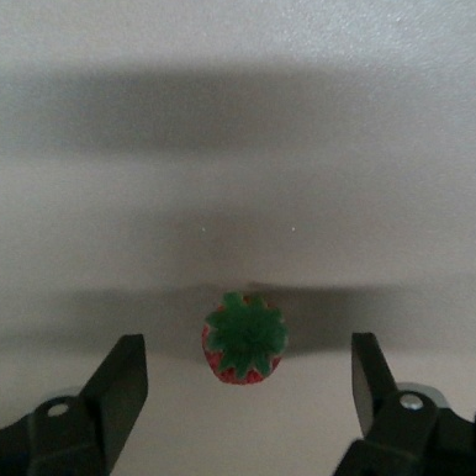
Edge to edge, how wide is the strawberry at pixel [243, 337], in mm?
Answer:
The strawberry at pixel [243, 337] is roughly 31 millimetres across.
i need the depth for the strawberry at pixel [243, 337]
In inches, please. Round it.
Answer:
From the viewpoint of this photo, the strawberry at pixel [243, 337] is 7 inches away.
